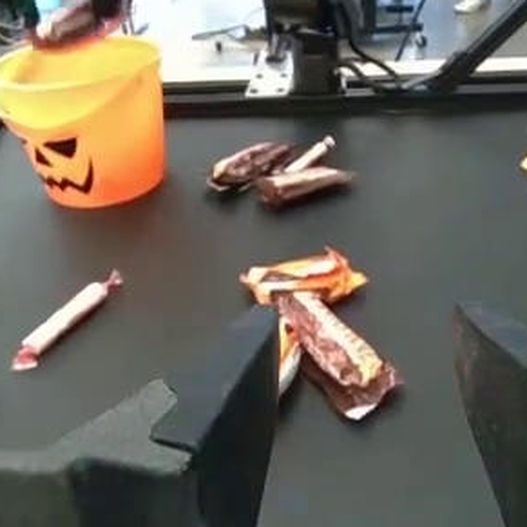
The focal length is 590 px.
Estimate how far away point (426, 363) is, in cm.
34.4
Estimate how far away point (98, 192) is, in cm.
50.9
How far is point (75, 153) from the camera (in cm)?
48.1
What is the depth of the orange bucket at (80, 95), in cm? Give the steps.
Actual span ≈ 11.9 cm
Edges: (15, 133), (162, 114)
Apparent span = √((162 − 15)² + (133 − 114)²) = 148 px
Distance = focal length × actual span ÷ apparent span = 590 × 11.9 ÷ 148 = 47.4 cm
